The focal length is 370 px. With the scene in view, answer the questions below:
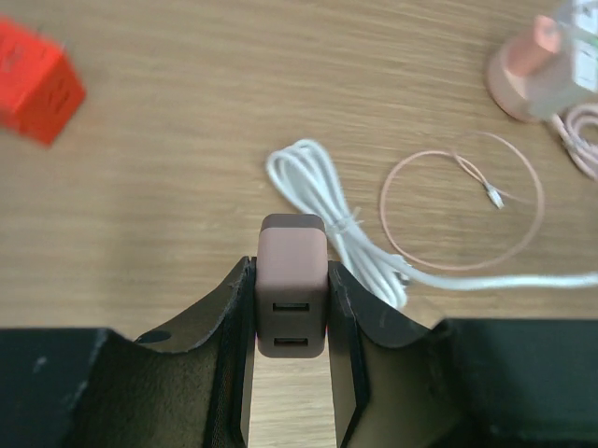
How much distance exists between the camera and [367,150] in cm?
37.0

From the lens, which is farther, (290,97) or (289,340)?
(290,97)

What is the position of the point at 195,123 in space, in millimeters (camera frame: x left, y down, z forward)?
(95, -93, 333)

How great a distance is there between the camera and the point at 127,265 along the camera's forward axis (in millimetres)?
290

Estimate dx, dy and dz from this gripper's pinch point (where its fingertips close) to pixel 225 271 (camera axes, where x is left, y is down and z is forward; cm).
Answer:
(5.9, 1.9, 15.8)

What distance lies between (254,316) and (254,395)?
19.0 cm

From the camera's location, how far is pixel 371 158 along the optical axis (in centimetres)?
36.9

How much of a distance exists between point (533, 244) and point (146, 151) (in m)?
0.402

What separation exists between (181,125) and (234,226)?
0.104 meters

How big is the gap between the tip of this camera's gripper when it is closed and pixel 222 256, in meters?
0.172

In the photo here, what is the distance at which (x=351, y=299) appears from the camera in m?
0.103

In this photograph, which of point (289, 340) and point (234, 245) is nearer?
point (289, 340)

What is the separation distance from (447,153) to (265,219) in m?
0.307

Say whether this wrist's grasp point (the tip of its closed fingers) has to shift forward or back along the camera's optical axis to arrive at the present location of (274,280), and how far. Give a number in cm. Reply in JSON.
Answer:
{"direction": "back", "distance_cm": 2.7}

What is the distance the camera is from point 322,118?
367 mm

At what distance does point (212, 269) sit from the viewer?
1.001 ft

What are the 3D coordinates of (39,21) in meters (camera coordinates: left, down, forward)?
(0.230, -0.181, 0.321)

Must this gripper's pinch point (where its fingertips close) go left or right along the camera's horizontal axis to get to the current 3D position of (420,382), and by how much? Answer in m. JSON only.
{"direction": "right", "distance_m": 0.019}

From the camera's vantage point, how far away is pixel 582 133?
45.4 centimetres

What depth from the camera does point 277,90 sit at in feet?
1.187

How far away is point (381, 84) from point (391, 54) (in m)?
0.044

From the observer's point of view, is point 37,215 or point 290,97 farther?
point 290,97

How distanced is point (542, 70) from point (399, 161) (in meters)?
0.182

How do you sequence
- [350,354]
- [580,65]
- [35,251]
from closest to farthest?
[350,354]
[35,251]
[580,65]

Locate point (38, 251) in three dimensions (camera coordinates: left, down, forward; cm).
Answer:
(19.9, 1.9, 27.7)

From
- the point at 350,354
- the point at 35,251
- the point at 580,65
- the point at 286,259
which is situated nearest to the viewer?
the point at 350,354

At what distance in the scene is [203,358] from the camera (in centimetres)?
6.5
